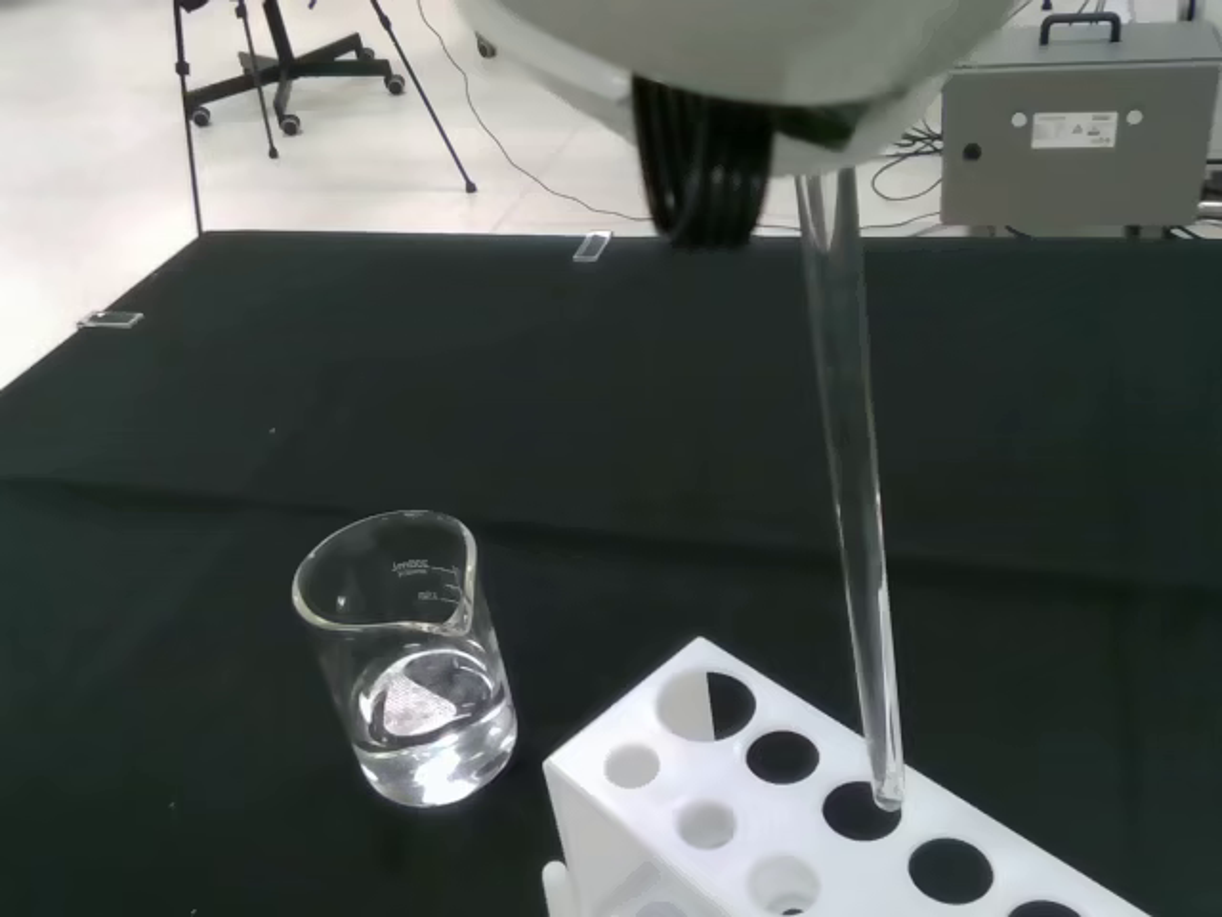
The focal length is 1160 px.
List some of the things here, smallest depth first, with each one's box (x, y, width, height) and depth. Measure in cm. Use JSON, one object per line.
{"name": "white test tube rack", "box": [544, 640, 600, 277], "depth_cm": 33.5}
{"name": "glass beaker", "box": [292, 512, 225, 294], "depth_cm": 47.8}
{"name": "gray metal box", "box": [941, 21, 281, 206], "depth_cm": 206.7}
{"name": "black office chair", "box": [178, 0, 229, 136], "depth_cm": 383.8}

